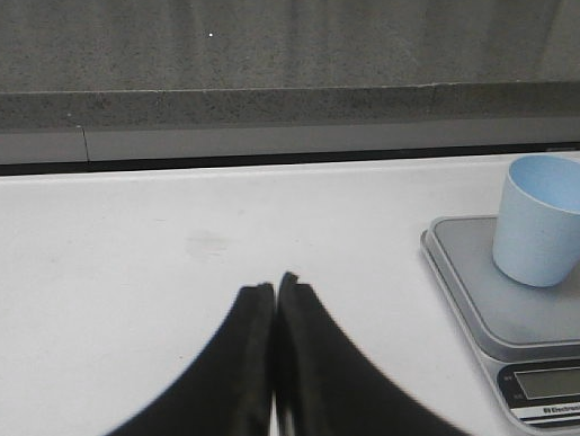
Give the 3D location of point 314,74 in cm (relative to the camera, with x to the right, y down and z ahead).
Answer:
(2.7, -15.6, 59.7)

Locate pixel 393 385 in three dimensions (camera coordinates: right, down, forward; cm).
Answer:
(1.4, 2.3, 7.9)

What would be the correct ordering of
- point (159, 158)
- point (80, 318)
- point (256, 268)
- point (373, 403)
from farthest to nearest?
point (159, 158), point (256, 268), point (80, 318), point (373, 403)

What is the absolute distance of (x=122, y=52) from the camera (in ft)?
2.033

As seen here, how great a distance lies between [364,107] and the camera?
592mm

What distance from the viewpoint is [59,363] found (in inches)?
15.86

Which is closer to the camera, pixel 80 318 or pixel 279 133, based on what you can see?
pixel 80 318

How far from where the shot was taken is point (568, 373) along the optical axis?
398 millimetres

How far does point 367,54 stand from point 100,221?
1.181 ft

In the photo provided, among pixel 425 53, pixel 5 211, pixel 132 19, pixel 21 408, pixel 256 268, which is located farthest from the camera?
pixel 132 19

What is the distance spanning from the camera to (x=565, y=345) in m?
0.401

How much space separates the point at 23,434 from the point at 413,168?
463mm

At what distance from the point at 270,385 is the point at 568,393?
35.4 cm

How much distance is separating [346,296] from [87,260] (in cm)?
22.9

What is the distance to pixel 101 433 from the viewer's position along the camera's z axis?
0.362 meters

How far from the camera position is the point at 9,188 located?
56.4cm

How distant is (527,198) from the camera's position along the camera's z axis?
396mm

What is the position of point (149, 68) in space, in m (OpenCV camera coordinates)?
(-0.153, -0.162, 0.590)

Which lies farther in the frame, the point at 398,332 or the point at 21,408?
the point at 398,332

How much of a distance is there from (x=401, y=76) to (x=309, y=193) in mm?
166

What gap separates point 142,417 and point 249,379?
0.017 m

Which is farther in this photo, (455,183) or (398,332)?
(455,183)

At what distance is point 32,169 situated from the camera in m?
0.595
